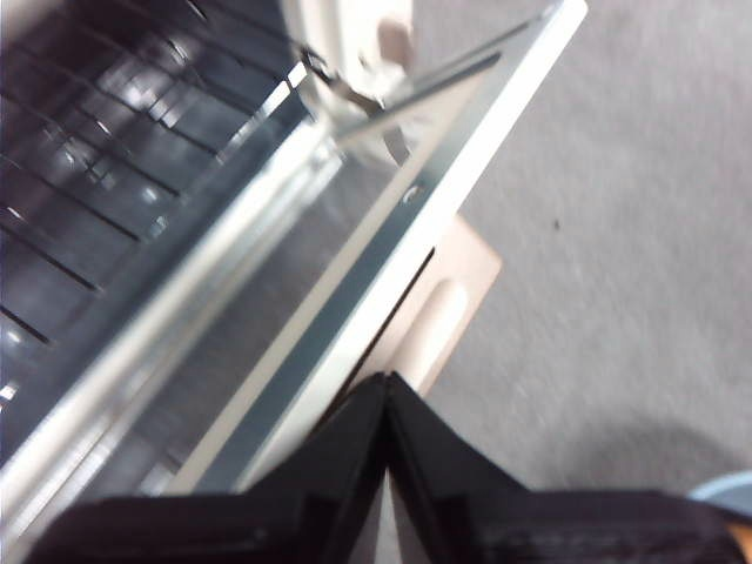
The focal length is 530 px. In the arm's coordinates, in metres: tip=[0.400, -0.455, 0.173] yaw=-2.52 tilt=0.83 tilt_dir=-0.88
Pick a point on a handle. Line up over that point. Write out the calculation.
Handle: at (452, 300)
Spot straight below the gripper: (410, 484)
Error right in the image ≈ 0.016 m
Error up in the image ≈ 0.029 m
Image right, in the arm's axes = (cos(yaw), sin(yaw)) = (cos(-2.52), sin(-2.52)) = (-0.813, -0.582)
Image up, in the arm's axes = (-sin(yaw), cos(yaw)) = (0.582, -0.813)
Move = error right * image right + error up * image up = 0.016 * (-0.813, -0.582) + 0.029 * (0.582, -0.813) = (0.004, -0.033) m
Goal = tip + move = (0.400, -0.455) + (0.004, -0.033) = (0.404, -0.488) m
Distance to move = sqrt(0.004^2 + (-0.033)^2) = 0.033 m
Lined up to begin with (within 0.02 m)? 0.033 >= 0.02, so no
